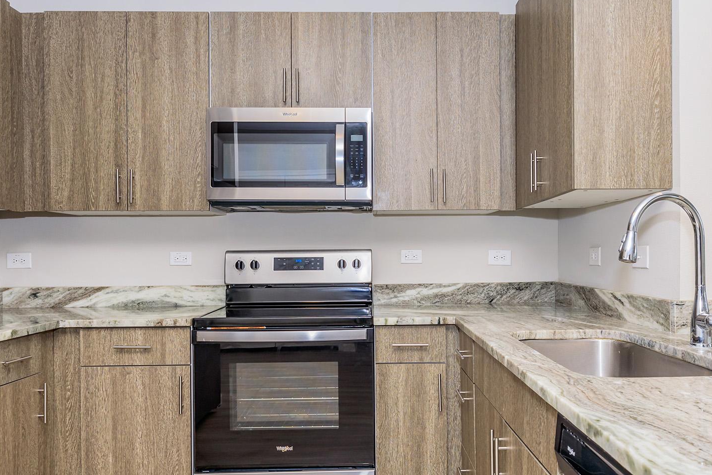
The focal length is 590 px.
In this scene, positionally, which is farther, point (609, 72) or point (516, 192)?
point (516, 192)

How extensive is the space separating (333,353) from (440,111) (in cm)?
119

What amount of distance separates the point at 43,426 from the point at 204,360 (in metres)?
0.69

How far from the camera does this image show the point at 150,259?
9.82ft

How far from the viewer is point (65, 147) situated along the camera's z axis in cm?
266

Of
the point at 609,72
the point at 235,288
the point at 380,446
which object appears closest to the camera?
the point at 609,72

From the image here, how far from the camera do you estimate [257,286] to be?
9.38ft

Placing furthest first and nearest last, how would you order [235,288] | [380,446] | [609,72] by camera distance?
1. [235,288]
2. [380,446]
3. [609,72]

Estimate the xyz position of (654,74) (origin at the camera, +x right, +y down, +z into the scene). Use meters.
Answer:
(0.96, -0.52, 1.91)

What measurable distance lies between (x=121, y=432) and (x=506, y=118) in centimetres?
216

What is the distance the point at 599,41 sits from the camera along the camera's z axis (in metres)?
1.91

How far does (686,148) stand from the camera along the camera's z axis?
187cm

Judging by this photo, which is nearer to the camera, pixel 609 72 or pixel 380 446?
pixel 609 72

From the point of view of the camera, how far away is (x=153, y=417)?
2382 mm

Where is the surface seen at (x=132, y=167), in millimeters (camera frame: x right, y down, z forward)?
(-1002, -310, 2664)

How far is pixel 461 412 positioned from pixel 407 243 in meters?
0.97

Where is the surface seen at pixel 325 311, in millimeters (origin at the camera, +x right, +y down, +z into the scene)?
(-133, 330, 2578)

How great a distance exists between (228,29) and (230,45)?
68 mm

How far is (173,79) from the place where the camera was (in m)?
2.68

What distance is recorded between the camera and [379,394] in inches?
94.7

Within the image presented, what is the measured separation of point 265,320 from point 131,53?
1345 millimetres

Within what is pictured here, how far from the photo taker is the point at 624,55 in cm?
192

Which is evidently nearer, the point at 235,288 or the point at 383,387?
the point at 383,387
